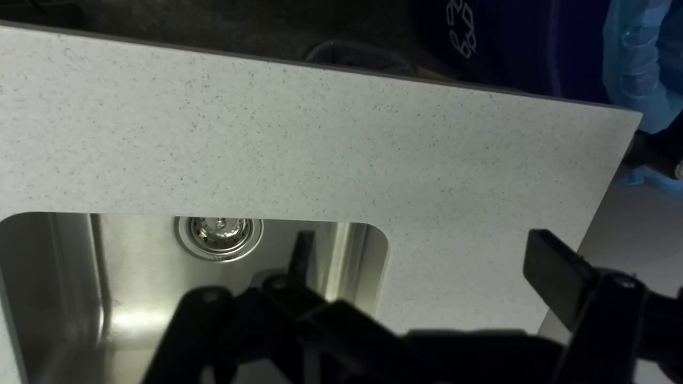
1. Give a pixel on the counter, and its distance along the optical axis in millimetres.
(x=299, y=138), 363 millimetres
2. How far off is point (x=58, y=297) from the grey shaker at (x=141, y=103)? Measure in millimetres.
I can't tell, because I don't see any grey shaker.
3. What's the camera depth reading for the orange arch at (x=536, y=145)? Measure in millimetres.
I'd need a view that shows the orange arch, and this one doesn't.
